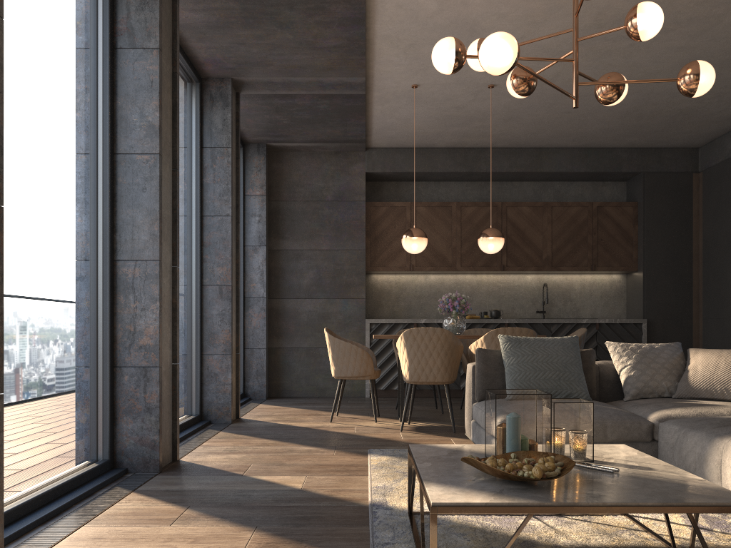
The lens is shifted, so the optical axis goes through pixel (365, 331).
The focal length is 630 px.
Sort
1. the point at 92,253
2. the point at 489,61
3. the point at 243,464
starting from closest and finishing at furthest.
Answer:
1. the point at 489,61
2. the point at 92,253
3. the point at 243,464

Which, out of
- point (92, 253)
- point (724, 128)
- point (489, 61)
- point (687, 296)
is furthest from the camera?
point (687, 296)

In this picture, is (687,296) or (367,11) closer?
(367,11)

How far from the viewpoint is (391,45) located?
4.96m

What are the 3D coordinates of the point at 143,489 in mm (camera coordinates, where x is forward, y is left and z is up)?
(3189, 1125, -800)

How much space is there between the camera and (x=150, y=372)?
356 cm

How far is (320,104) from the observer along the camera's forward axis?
20.1 ft

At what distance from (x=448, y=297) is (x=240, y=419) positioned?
2201 mm

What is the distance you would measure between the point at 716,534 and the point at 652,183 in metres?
6.26

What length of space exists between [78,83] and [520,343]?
2929 millimetres

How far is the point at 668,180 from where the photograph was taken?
7.69m

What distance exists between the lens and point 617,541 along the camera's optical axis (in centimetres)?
234

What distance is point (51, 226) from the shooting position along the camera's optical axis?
9.63 feet

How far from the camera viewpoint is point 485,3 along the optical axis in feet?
14.2

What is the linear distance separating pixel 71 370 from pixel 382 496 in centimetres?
165

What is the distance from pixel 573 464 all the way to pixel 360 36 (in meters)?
3.84

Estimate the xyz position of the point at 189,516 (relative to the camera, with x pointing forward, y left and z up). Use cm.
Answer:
(272, 76, -80)

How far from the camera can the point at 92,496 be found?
306cm

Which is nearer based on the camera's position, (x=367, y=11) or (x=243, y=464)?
(x=243, y=464)

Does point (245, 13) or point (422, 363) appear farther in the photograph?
point (422, 363)

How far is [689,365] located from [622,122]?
3.79 m

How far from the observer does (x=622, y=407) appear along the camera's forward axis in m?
3.89

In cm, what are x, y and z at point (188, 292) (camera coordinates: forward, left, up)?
(519, 146, 33)
